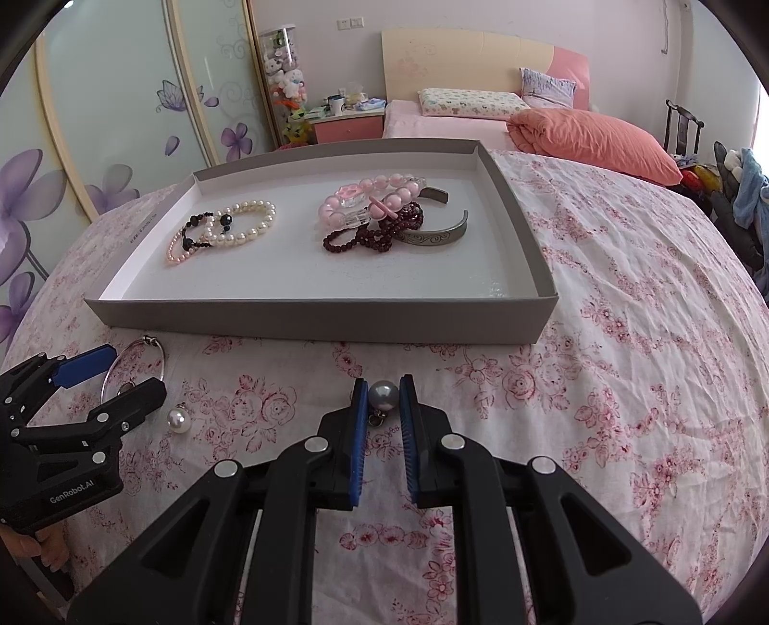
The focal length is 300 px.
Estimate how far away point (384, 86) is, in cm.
159.8
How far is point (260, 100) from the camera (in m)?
1.580
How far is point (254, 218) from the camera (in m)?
0.233
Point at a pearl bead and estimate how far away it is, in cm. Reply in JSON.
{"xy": [383, 393], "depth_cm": 11.9}
